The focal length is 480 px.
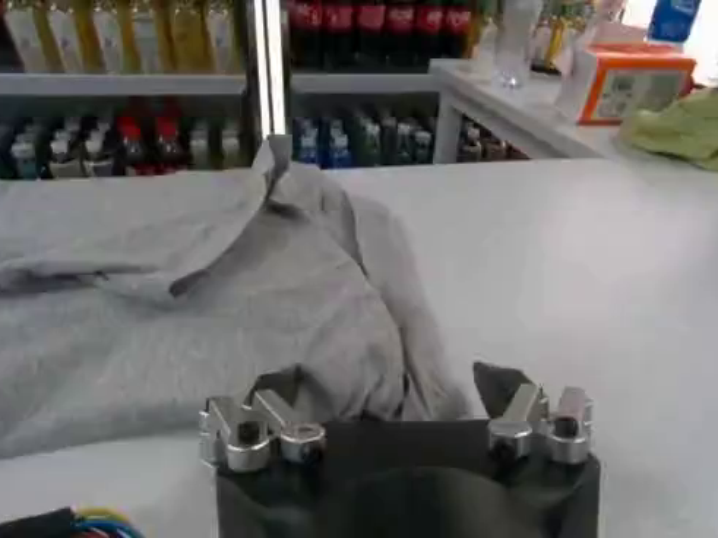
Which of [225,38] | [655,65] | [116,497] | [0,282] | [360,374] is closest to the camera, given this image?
[116,497]

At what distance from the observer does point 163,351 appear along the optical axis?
0.231m

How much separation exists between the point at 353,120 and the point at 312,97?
13.1 cm

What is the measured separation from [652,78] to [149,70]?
0.928 meters

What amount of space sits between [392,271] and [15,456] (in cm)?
20.4

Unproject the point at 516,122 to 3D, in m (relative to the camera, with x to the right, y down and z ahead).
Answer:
(0.230, -0.213, 0.687)

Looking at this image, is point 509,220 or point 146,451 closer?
point 146,451

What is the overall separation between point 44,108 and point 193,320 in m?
1.218

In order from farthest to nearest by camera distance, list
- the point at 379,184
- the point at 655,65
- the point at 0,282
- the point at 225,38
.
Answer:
the point at 225,38 > the point at 655,65 > the point at 379,184 > the point at 0,282

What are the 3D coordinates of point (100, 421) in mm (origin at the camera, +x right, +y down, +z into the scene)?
(-105, 62, 196)

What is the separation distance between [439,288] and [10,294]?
239mm

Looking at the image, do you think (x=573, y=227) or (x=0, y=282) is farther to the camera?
(x=573, y=227)

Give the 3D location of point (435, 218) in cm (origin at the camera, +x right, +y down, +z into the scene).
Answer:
(5.9, -3.9, 37.0)

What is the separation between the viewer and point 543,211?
1.288ft

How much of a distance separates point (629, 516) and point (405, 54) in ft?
3.706

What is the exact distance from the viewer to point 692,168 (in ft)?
1.631

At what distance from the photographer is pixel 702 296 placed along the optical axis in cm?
30.1

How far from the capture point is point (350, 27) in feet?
3.513

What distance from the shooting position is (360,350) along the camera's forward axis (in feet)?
0.792

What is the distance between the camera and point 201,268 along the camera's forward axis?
283mm

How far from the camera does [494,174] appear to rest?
17.74 inches

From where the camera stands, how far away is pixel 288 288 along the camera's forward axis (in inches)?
11.02

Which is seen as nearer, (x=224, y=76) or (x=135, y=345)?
(x=135, y=345)
